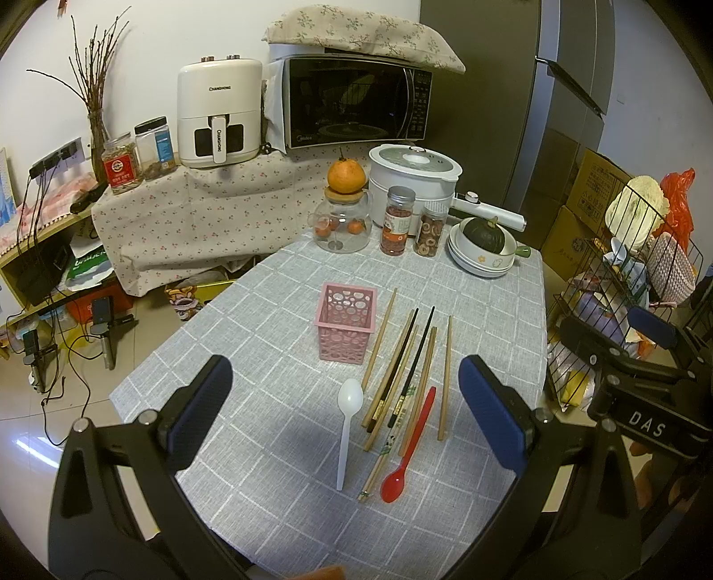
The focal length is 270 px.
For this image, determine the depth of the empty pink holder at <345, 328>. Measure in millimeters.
342mm
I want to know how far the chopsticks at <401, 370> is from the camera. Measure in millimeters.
397mm
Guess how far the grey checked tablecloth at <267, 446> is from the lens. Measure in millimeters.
304mm
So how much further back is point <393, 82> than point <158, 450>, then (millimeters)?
547mm
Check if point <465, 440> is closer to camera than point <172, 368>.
yes
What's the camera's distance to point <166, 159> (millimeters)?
545mm
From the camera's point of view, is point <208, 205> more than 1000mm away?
no
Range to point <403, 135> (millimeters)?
739mm
